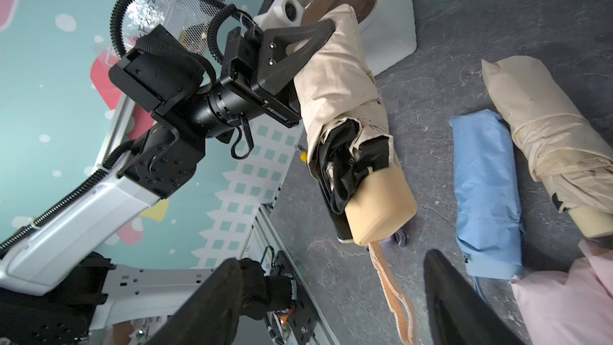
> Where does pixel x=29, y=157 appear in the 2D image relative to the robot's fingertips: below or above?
above
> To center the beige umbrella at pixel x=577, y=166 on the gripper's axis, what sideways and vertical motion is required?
223mm right, 34mm down
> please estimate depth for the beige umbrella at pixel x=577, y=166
221mm
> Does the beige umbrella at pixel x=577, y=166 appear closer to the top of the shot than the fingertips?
yes
